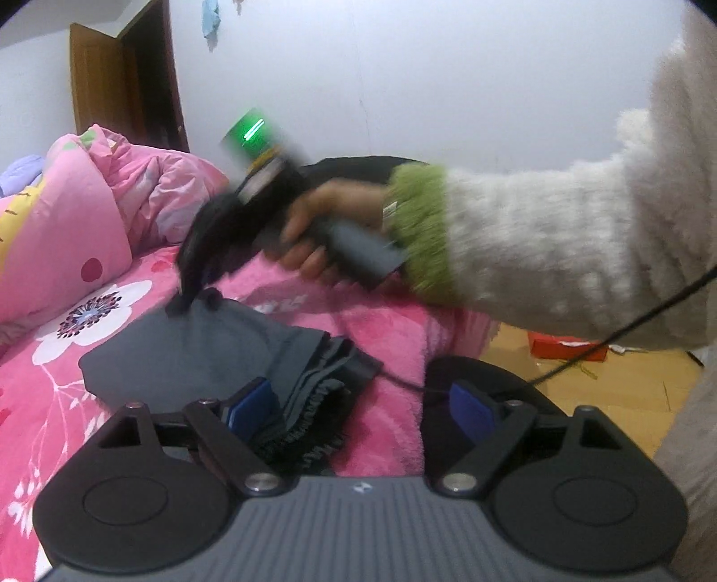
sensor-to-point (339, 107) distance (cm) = 122
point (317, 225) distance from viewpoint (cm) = 25
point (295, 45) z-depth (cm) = 111
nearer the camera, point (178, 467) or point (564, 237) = point (178, 467)
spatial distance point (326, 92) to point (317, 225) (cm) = 128
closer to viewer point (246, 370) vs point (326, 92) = point (246, 370)
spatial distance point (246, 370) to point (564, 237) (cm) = 21
